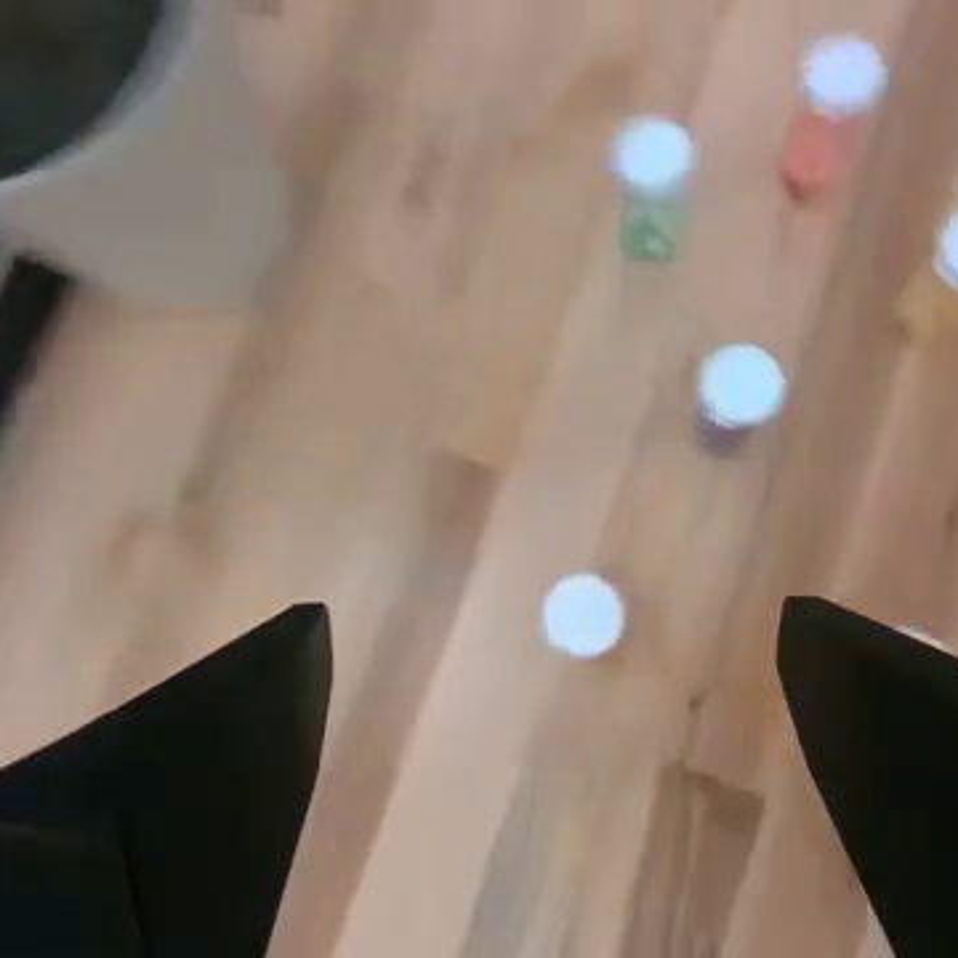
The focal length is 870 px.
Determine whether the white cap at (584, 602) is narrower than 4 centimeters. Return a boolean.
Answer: True
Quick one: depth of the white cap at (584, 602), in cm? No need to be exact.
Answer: 27
